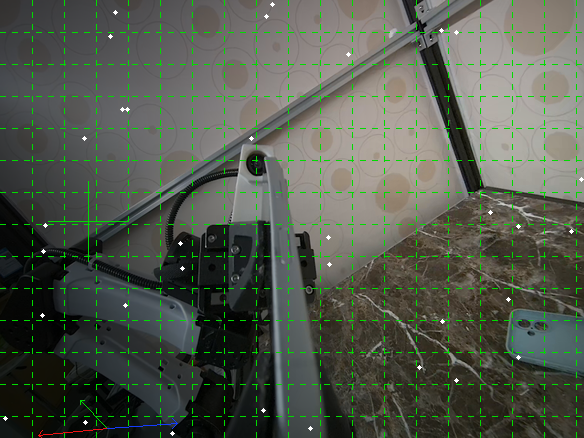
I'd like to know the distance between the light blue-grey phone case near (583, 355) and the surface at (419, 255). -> Around 12.0 inches.
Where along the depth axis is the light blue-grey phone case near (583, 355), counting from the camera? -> Maybe 12.3 inches.
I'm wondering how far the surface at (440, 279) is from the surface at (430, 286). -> roughly 0.9 inches
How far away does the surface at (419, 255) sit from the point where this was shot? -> Maybe 23.8 inches.
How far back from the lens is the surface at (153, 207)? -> About 23.8 inches.
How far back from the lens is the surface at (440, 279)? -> It's roughly 20.4 inches from the lens.
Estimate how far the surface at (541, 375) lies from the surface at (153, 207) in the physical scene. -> roughly 28.6 inches
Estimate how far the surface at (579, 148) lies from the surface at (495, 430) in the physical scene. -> roughly 19.1 inches
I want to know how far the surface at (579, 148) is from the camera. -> I'd estimate 18.5 inches.
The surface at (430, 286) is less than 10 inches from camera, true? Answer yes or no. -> No
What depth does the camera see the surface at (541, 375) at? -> Estimated at 12.6 inches.
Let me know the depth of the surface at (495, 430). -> I'd say 11.9 inches.
